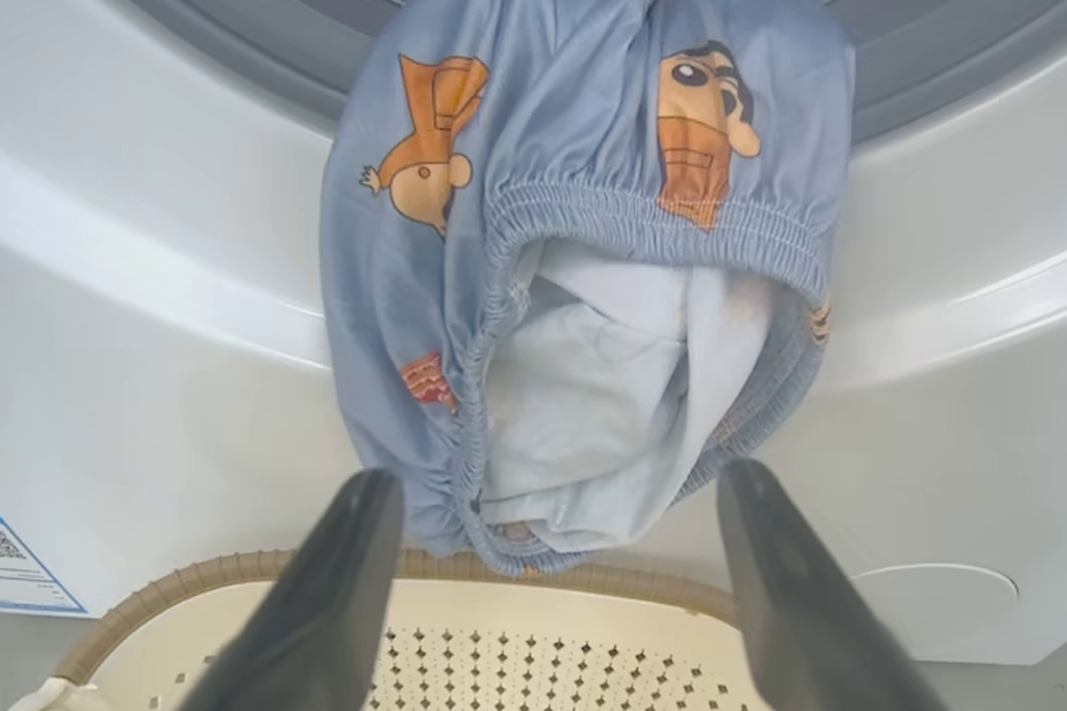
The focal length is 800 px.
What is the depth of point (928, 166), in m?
0.22
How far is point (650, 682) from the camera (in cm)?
34.7
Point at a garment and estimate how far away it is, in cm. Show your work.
Location: (593, 148)
Edges: (331, 156), (842, 189)
Size in pixels = √((842 - 331)² + (189 - 156)²) = 512 px
Actual size ≈ 12.3 cm
Depth = focal length · actual size / size in pixels = 800 · 12.3 / 512 = 19.2 cm
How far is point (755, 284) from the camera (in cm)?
19.5
